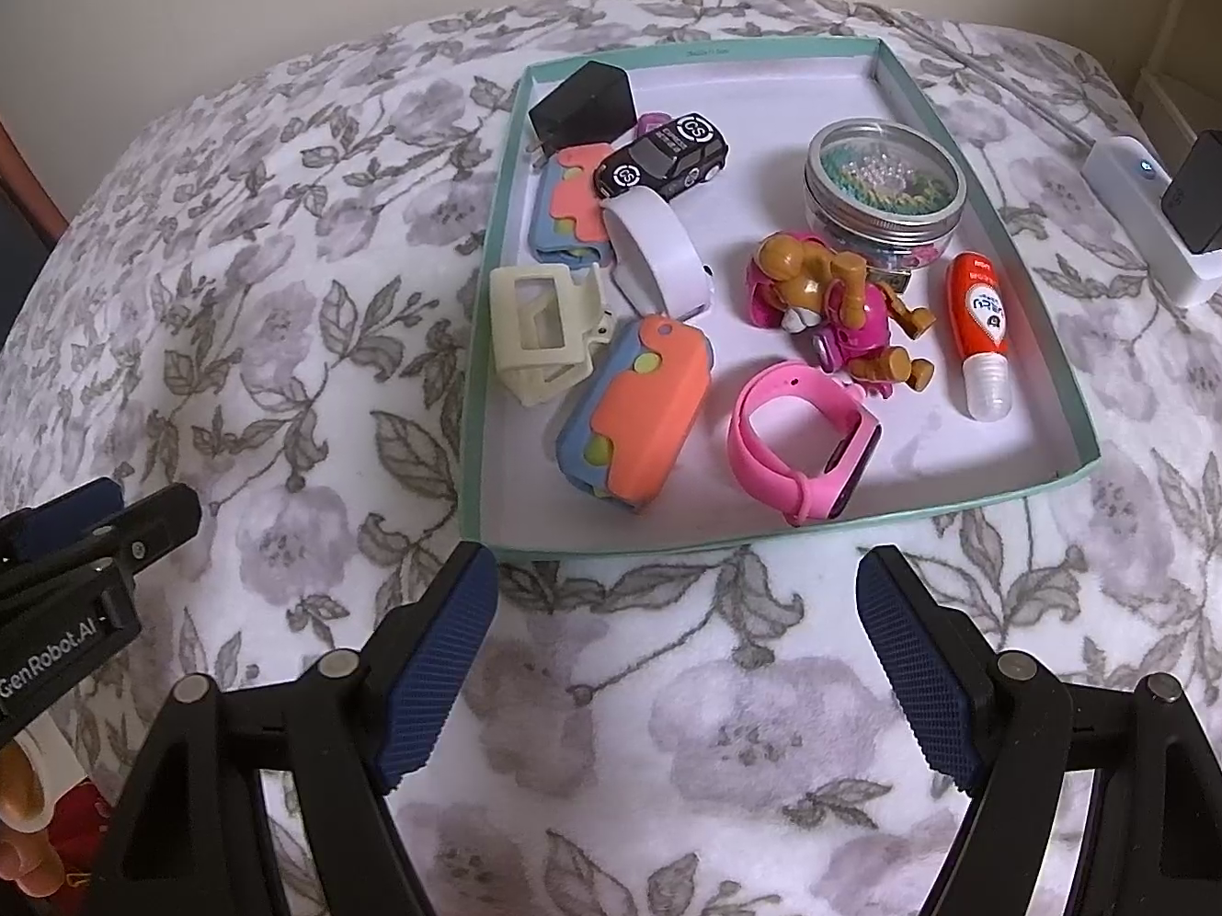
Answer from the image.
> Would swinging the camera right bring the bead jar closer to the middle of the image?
Yes
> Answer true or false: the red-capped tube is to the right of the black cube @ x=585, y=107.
True
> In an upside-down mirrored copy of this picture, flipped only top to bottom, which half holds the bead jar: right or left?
Right
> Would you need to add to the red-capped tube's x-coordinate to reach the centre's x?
No
